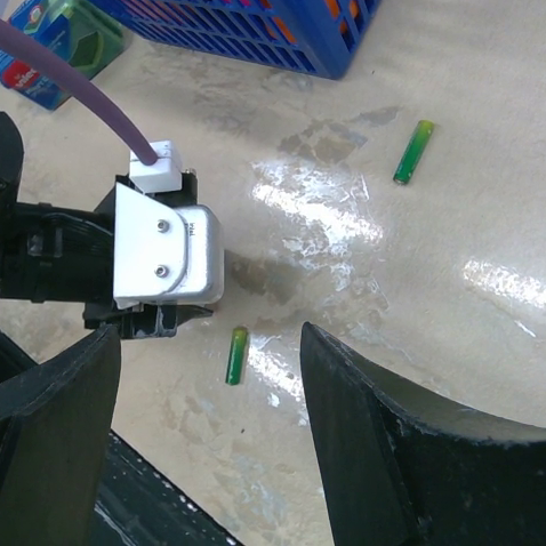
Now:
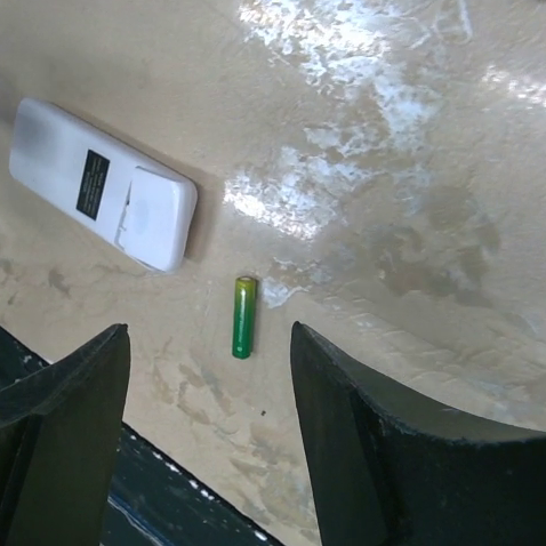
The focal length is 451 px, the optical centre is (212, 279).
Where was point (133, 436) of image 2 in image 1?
[139, 460]
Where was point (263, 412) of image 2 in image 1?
[242, 430]
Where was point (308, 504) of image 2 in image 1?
[270, 507]
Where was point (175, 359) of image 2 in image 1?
[183, 392]
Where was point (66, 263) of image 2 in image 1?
hidden
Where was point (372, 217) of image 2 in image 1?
[319, 291]
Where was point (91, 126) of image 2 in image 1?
hidden
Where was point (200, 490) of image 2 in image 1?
[187, 504]
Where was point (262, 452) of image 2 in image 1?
[238, 465]
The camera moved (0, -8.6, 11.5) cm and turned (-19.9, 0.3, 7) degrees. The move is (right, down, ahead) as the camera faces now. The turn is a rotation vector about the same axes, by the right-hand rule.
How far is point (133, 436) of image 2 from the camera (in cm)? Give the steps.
In image 1: (139, 460)
Lens distortion: small
Corrected for the turn = (139, 460) rotated by (19.9, -0.3, -7) degrees = (154, 302)
Disparity in y = 302 − 436 = -134 px
Pixels from centre = 302 − 279 = 23 px
Depth = (focal length × move down − pixels from centre × move ahead) / disparity = (451 × (-8.6) − 23 × 11.5) / (-134) = (-3878.6 − 264.5) / (-134) = -4143.1 / (-134) = 30.9 cm
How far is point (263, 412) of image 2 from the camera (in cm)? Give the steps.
In image 1: (242, 430)
Lens distortion: small
Corrected for the turn = (242, 430) rotated by (19.9, -0.3, -7) degrees = (246, 264)
Disparity in y = 264 − 412 = -148 px
Pixels from centre = 264 − 279 = -15 px
Depth = (focal length × move down − pixels from centre × move ahead) / disparity = (451 × (-8.6) − (-15) × 11.5) / (-148) = (-3878.6 − (-172.5)) / (-148) = -3706.1 / (-148) = 25.0 cm
